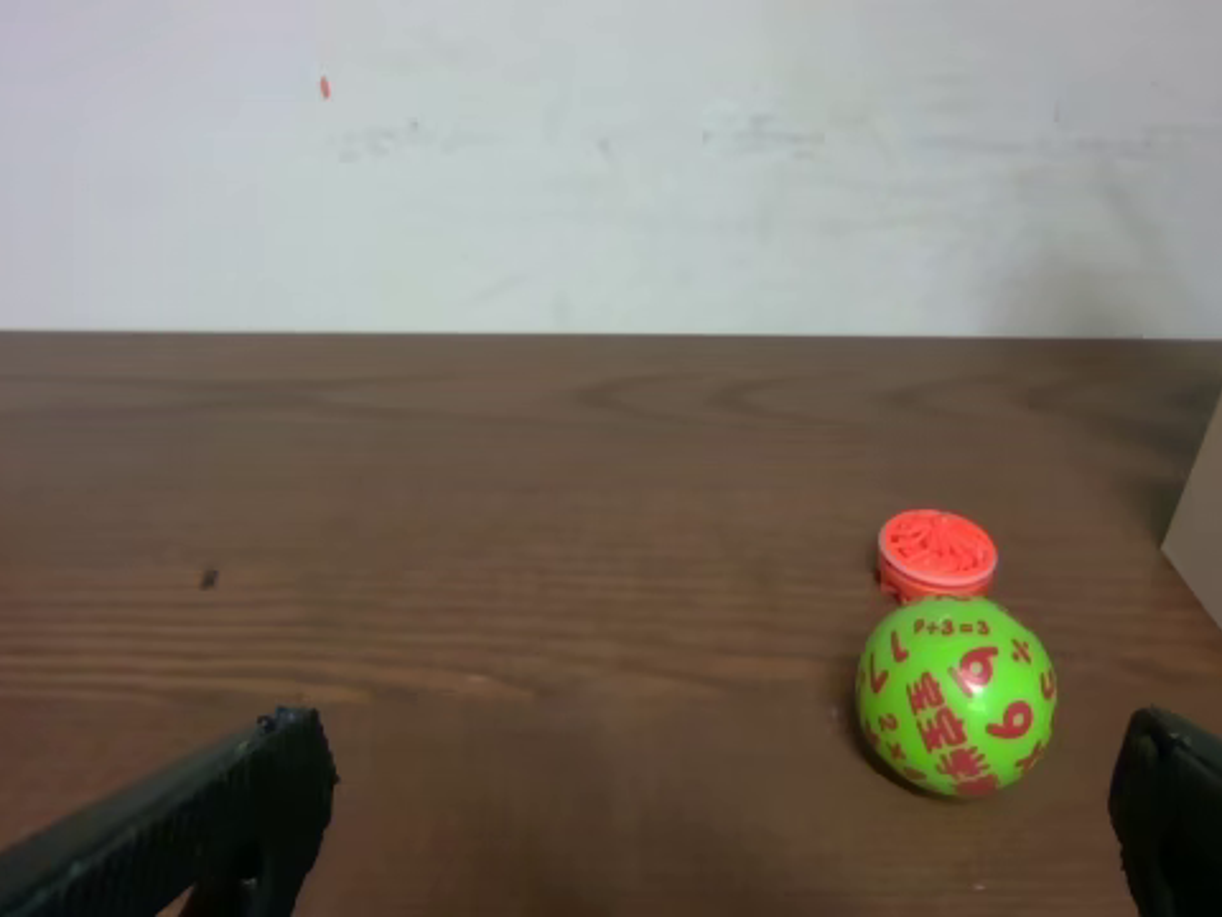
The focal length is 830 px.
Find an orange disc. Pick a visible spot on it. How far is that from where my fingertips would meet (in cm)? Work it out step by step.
Where the fingertips would meet: at (701, 753), depth ~ 9.5 cm
Orange disc: at (938, 548), depth ~ 36.7 cm
Forward = object depth - fingertip depth = 36.7 - 9.5 = 27.2 cm
Right of the fingertips ~ 10.2 cm
Down from the fingertips ~ 0.6 cm
Straight-line distance = sqrt(forward**2 + right**2 + down**2) = sqrt(27.2**2 + 10.2**2 + 0.6**2) = 29.1 cm
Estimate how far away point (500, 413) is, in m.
0.511
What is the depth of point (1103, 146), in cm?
55.7
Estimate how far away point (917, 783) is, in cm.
27.4
